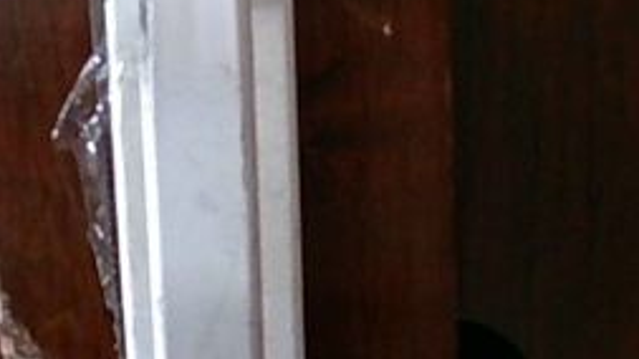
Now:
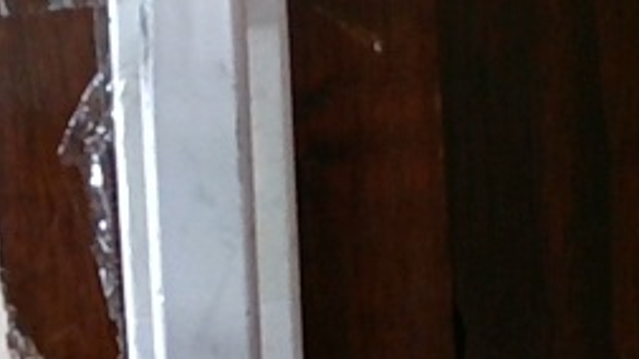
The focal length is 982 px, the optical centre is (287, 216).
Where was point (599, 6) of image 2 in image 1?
out of view
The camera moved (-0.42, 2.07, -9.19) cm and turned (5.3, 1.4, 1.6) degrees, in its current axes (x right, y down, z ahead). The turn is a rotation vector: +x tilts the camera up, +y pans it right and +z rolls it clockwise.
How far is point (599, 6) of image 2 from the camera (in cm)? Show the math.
Same point in image 1: out of view, so can't triangulate
Depth: about 28.3 cm
